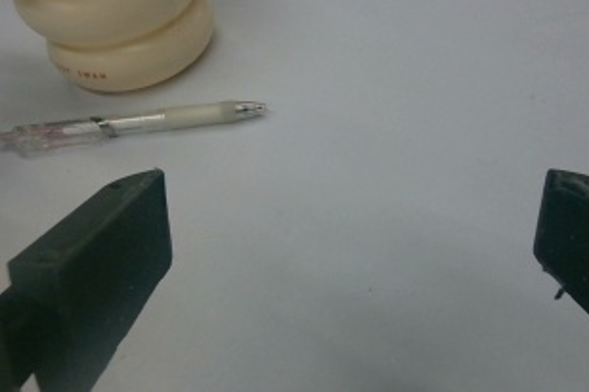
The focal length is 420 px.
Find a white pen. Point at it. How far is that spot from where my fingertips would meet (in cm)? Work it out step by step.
Where the fingertips would meet: at (345, 193), depth ≈ 11.2 cm
White pen: at (41, 138), depth ≈ 22.1 cm
Forward = object depth − fingertip depth = 22.1 − 11.2 = 10.9 cm
Right of the fingertips ≈ -15.4 cm
Down from the fingertips ≈ -2.1 cm
Distance = √(forward² + right² + down²) = √(10.9² + (-15.4)² + (-2.1)²) = 19.0 cm
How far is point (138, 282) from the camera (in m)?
0.08
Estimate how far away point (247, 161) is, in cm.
20.5
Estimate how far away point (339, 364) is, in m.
0.14
